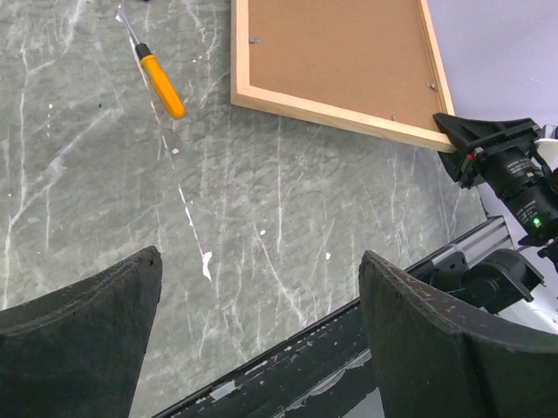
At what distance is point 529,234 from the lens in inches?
18.24

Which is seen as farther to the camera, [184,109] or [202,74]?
[202,74]

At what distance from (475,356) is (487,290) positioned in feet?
1.686

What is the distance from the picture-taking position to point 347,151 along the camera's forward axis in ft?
1.889

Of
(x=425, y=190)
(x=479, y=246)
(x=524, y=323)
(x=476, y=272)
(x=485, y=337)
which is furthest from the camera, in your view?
(x=479, y=246)

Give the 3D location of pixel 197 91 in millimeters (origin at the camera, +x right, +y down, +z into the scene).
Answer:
(-99, -142, 454)

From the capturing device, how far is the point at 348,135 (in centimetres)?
58.3

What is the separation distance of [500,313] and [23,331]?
0.575m

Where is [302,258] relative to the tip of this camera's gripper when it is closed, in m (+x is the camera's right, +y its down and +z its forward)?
(0.039, 0.046, 0.347)

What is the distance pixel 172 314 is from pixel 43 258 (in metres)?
0.134

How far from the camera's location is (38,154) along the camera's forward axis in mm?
351

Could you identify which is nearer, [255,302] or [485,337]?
[485,337]

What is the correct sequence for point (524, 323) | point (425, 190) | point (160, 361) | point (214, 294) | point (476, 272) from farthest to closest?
point (425, 190)
point (476, 272)
point (524, 323)
point (214, 294)
point (160, 361)

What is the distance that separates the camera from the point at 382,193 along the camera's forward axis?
60.2 cm

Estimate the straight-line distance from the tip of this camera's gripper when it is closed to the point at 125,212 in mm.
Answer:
280

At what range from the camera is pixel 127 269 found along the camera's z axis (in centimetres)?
11.5

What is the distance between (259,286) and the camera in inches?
17.90

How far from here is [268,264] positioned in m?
0.466

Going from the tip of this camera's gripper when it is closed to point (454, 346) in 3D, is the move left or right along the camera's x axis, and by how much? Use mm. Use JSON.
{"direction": "right", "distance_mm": 40}

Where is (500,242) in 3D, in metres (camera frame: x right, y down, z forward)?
(0.452, 0.069, 0.769)

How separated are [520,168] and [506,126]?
0.065 metres

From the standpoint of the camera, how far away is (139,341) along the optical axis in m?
0.122

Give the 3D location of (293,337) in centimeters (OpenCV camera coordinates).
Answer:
(1.8, 16.0, 46.7)

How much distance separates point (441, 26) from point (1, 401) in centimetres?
91.7

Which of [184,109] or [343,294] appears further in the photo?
[343,294]

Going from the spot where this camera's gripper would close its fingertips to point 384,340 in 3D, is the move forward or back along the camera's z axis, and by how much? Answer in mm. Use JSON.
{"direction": "back", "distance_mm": 35}

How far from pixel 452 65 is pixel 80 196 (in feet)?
2.483
